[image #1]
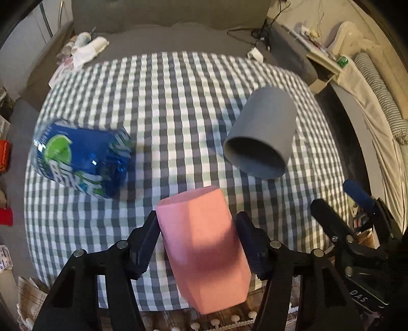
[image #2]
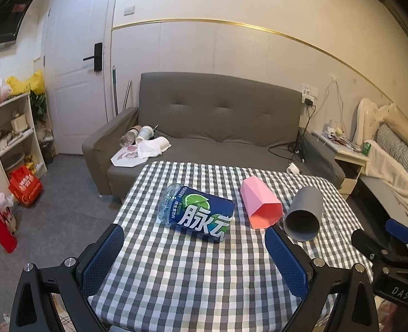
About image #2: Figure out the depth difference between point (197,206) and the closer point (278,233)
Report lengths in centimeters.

14.6

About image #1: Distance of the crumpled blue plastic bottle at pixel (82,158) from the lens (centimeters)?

10.0

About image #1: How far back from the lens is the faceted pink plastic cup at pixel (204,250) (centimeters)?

8.6

